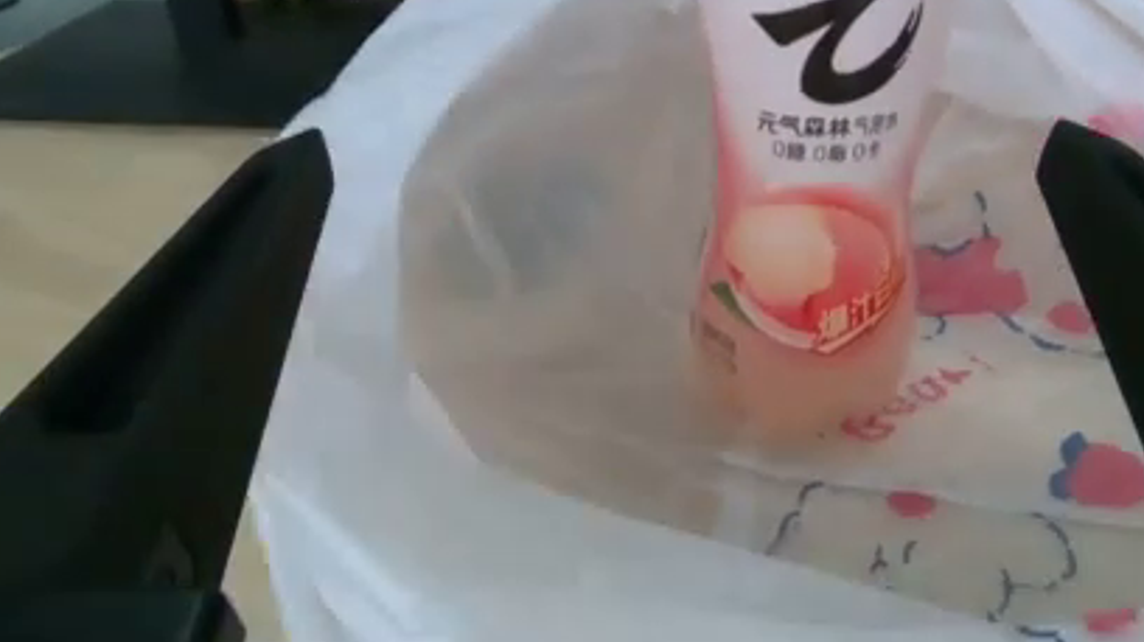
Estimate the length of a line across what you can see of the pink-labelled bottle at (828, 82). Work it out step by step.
True span ≈ 5.3 cm
Edge pixels: (715, 81), (933, 83)
Apparent span = sqrt((933 - 715)^2 + (83 - 81)^2) = 218 px
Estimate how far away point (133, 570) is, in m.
0.071
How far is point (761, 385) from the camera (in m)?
0.262
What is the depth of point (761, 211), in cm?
23.6
